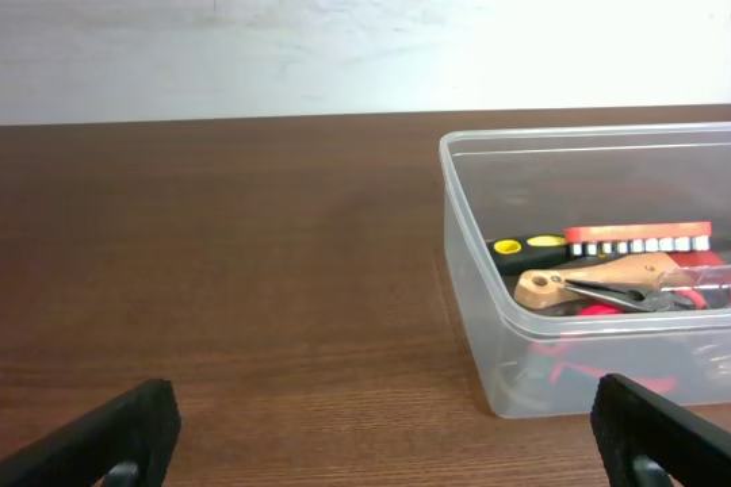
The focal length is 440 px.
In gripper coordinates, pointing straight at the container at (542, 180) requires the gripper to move down.
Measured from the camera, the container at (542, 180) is 344 millimeters away.
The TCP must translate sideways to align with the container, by 119 millimeters to the right.
